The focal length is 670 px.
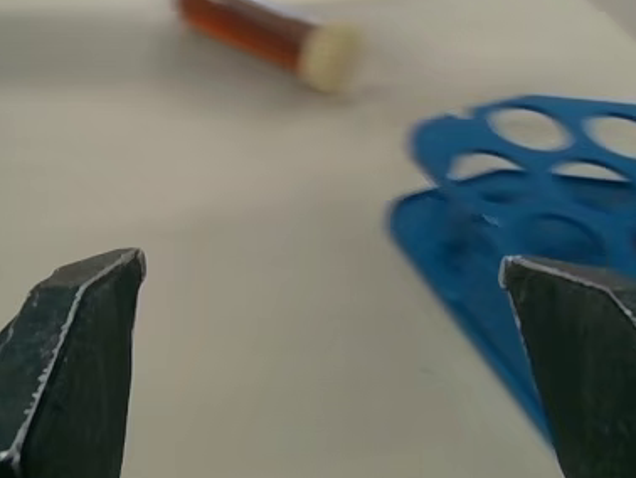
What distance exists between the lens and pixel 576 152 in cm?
23.6

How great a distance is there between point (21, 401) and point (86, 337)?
0.012 metres

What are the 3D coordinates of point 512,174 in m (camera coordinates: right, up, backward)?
(0.069, 0.023, -0.239)

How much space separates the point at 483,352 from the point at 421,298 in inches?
1.18

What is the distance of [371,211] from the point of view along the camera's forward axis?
10.49 inches

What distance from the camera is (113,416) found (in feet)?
0.275

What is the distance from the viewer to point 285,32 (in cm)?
30.5

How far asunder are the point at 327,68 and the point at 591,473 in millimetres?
242

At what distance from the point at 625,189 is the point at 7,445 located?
0.230m

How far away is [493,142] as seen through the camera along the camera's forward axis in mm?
234

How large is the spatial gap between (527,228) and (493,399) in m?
0.056

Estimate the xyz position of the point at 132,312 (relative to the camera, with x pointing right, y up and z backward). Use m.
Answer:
(-0.027, -0.011, -0.095)

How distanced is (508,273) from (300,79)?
0.771ft

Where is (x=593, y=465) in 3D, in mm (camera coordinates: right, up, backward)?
(32, -27, -82)

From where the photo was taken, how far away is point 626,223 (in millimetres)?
216

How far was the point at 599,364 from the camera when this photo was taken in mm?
80

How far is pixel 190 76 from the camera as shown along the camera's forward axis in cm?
31.5

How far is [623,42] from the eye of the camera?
0.374 m
